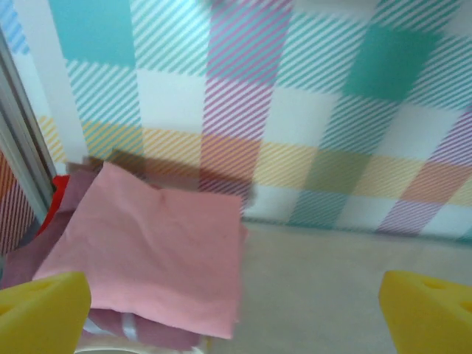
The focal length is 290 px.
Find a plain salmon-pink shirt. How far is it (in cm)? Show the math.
Position in the image: (155, 251)
Endpoints: (66, 227), (239, 271)
Span in the image = √((239 − 66)² + (271 − 227)²) = 179 px
True span ≈ 21.0 cm
Distance = focal length × true span ÷ span in the image = 290 × 21.0 ÷ 179 = 34.0 cm
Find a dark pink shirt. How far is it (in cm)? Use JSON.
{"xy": [110, 328], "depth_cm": 30.1}
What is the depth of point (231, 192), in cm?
50.2
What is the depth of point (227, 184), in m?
0.487
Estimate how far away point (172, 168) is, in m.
0.468
